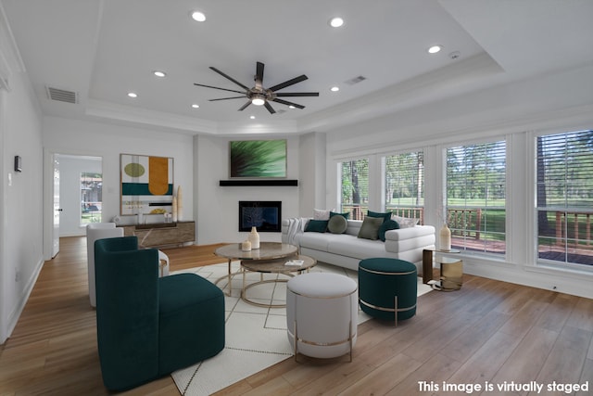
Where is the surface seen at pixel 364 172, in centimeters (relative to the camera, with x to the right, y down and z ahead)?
(142, -54, 601)

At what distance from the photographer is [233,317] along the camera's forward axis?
9.22 feet

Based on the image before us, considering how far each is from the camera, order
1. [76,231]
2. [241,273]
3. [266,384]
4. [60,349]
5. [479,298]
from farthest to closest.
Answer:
1. [76,231]
2. [241,273]
3. [479,298]
4. [60,349]
5. [266,384]

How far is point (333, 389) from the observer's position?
1.75 metres

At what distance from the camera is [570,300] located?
3.24 meters

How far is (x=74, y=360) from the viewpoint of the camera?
6.87 feet

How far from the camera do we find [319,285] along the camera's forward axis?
213 cm

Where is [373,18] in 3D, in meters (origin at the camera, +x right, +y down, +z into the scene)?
(0.77, -1.79, 2.87)

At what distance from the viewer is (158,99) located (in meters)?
5.28

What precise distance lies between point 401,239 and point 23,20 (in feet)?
14.7

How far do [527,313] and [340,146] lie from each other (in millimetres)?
4403

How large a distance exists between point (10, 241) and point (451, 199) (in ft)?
18.3

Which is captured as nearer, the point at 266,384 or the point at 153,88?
the point at 266,384

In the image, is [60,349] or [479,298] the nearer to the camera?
[60,349]

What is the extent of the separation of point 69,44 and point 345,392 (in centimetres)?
384

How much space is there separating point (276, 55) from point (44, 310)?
3.85 m

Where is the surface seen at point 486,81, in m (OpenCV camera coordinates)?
(2.52, -1.55, 3.81)

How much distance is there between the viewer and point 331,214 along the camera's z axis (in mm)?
5465

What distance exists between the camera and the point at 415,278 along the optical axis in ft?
9.00

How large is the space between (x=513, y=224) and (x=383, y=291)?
2599 mm

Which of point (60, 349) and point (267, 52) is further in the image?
point (267, 52)

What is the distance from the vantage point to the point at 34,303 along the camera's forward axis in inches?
124

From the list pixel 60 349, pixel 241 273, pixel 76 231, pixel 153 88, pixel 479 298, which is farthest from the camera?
pixel 76 231
